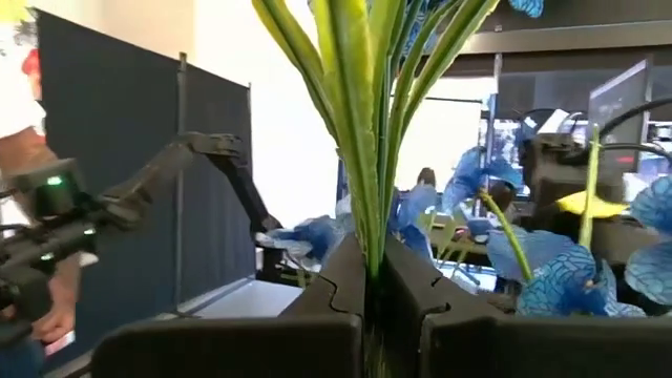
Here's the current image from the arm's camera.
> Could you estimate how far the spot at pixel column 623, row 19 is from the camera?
around 297.6 centimetres
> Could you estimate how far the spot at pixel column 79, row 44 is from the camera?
around 157.6 centimetres
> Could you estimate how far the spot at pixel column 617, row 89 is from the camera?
around 110.2 centimetres
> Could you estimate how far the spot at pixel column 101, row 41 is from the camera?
around 166.7 centimetres
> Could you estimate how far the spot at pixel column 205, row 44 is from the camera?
around 268.8 centimetres
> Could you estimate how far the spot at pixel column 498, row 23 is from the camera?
around 318.3 centimetres
